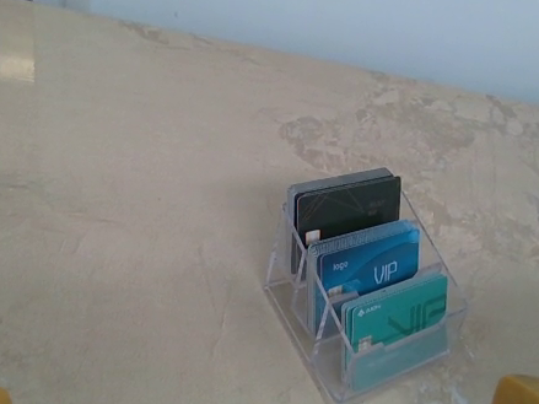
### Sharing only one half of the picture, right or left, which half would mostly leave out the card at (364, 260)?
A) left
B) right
A

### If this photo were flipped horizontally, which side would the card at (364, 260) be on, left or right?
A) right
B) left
B

